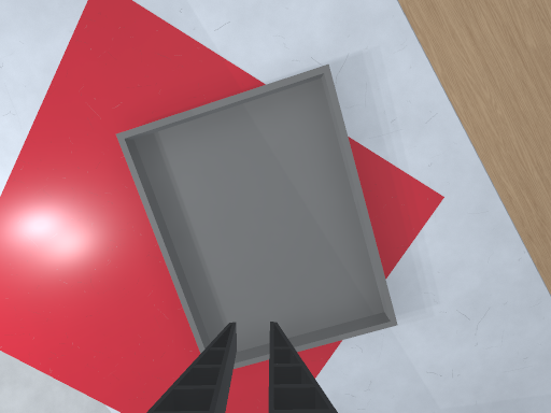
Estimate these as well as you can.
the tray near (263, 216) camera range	35.6cm
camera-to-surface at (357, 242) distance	36.0cm
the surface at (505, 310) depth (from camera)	37.5cm
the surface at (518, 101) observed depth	95.3cm
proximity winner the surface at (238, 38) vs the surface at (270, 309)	the surface at (238, 38)
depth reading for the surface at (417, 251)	36.4cm
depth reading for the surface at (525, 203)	100.7cm
